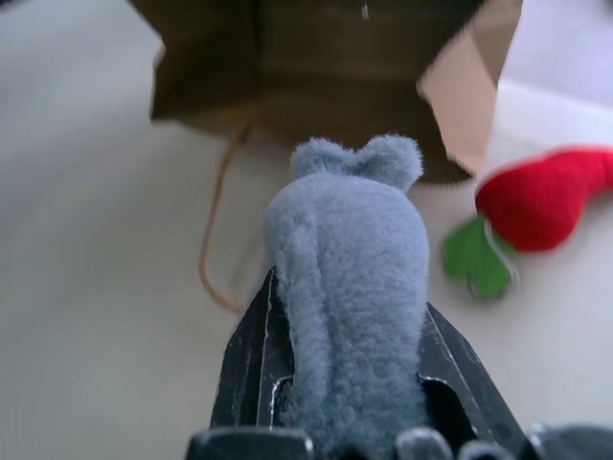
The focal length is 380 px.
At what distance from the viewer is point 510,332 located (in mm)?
172

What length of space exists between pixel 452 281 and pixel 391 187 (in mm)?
120

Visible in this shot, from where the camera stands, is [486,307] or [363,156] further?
[486,307]

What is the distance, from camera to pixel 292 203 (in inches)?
3.17

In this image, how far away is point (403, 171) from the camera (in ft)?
0.317

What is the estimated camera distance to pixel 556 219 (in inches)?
7.17

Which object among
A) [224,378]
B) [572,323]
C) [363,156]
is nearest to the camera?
[224,378]

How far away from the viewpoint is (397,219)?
0.074 m

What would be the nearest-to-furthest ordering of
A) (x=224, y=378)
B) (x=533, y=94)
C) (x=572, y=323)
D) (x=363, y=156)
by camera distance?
(x=224, y=378), (x=363, y=156), (x=572, y=323), (x=533, y=94)

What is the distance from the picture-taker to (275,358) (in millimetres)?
60

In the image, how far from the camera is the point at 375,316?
0.062 metres

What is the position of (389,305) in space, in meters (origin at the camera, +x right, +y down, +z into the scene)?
(0.014, 0.012, 0.063)

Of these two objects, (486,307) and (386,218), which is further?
(486,307)

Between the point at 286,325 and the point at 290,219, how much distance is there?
0.071 feet

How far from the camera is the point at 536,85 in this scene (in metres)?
0.250

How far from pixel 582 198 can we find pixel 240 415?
0.673 feet

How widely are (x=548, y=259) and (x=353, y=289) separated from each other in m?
0.168

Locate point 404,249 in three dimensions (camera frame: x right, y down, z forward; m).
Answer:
(0.019, 0.004, 0.069)

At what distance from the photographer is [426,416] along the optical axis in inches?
2.27

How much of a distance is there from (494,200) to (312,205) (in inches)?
5.85

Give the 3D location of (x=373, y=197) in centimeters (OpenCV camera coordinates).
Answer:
(1.4, -0.7, 7.8)

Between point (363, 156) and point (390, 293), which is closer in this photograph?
point (390, 293)

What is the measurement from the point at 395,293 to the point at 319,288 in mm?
13
